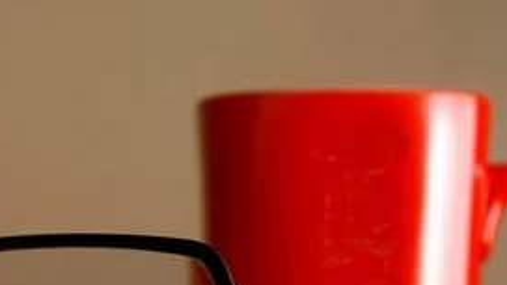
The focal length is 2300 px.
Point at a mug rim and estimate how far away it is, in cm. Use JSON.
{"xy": [345, 94], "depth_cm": 63.1}
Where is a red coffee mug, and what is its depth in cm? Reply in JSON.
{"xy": [373, 261], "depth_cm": 63.5}
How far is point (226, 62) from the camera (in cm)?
75.9
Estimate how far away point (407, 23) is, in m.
0.750
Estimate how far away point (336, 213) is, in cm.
63.5
